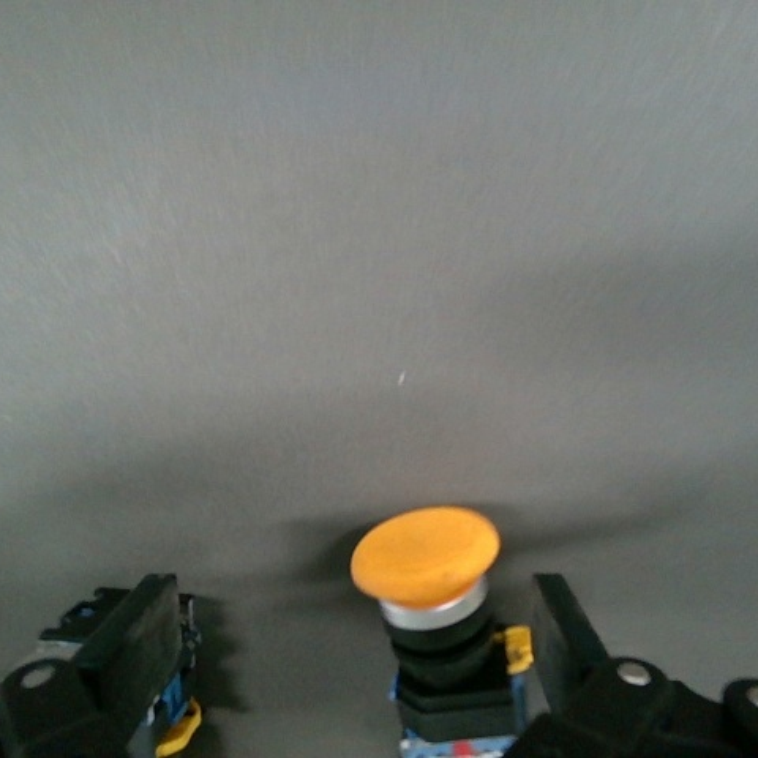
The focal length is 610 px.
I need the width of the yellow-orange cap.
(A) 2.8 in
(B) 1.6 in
(B)
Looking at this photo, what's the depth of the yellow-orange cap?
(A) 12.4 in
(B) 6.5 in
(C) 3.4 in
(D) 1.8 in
(B)
